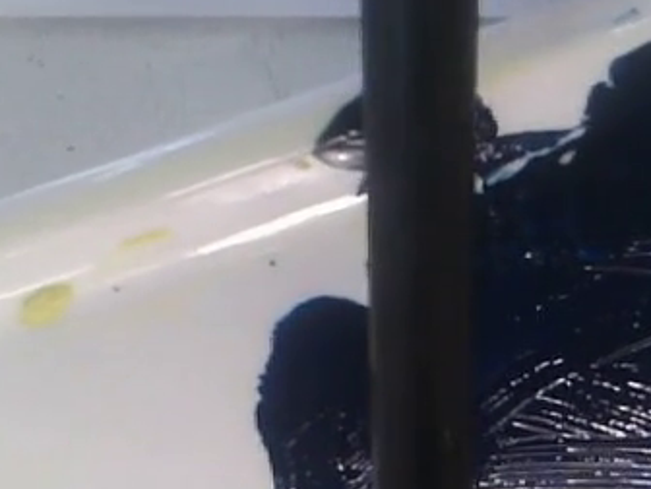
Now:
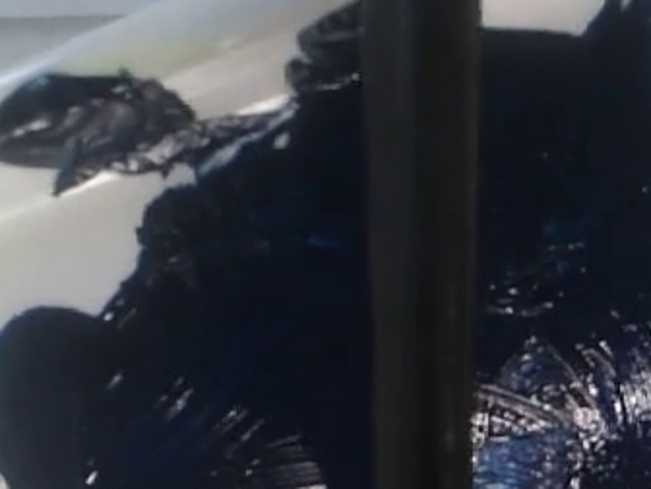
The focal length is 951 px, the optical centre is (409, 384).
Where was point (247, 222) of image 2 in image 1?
[523, 232]
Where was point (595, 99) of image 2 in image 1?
out of view
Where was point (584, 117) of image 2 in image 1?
out of view
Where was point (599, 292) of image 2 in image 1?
out of view
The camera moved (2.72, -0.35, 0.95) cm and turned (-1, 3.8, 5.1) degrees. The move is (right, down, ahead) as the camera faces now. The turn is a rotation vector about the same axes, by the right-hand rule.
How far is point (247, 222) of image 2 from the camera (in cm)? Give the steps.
Same point in image 1: (523, 232)
Lens distortion: small
Corrected for the turn = (523, 232) rotated by (1, -3.8, -5.1) degrees = (445, 209)
Shift in x = 445 − 247 = 198 px
Pixels from centre = 445 − 409 = 36 px
Depth = (focal length × move right − pixels from centre × move ahead) ÷ shift = (951 × 2.72 − 36 × 0.95) ÷ 198 = (2586.72 − 34.2) ÷ 198 = 2552.52 ÷ 198 = 12.9 cm
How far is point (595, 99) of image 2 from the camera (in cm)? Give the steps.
Same point in image 1: out of view, so can't triangulate
Estimated depth ≈ 12.7 cm
